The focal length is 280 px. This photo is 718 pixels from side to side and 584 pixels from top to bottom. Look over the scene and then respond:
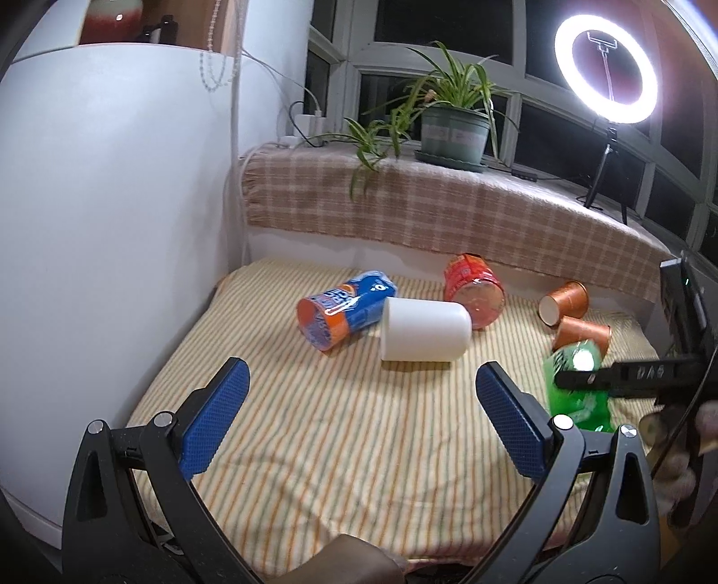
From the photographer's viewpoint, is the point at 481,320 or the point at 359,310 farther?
the point at 481,320

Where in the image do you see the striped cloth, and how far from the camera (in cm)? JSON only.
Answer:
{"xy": [359, 427], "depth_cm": 24.1}

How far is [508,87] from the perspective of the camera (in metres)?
0.791

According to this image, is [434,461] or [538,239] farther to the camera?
[538,239]

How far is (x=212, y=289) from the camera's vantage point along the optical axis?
1.487ft

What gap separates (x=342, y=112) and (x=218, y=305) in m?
0.937

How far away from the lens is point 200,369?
0.905ft

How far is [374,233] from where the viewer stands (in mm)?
457

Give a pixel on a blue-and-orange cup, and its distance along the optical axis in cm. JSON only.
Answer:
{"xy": [343, 310], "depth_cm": 30.8}

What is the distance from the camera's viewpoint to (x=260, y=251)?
517 millimetres

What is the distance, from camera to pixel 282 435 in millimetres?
223

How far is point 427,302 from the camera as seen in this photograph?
12.03 inches

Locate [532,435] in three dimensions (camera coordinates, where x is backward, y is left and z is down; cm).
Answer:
(-6.1, -5.1, 4.5)

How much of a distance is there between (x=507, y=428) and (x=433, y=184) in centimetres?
38.5

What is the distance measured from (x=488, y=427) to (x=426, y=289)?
26.4 centimetres

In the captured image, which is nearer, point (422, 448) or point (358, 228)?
point (422, 448)

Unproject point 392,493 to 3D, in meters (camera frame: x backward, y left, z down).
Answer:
(-0.183, -0.028, 0.175)

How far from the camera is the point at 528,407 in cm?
7.1

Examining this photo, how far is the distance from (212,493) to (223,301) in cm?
29.2
